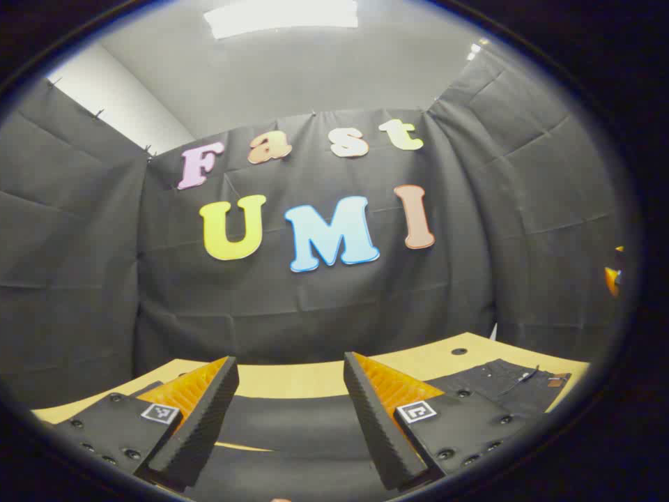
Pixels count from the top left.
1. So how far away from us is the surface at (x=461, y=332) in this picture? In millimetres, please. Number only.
670
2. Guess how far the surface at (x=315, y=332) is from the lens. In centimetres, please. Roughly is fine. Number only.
75
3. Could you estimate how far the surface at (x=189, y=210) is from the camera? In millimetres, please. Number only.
706
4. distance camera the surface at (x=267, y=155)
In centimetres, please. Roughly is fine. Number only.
78
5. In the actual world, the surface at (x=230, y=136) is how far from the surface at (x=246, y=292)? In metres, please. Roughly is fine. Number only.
0.74
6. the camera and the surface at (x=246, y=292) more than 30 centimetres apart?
Yes
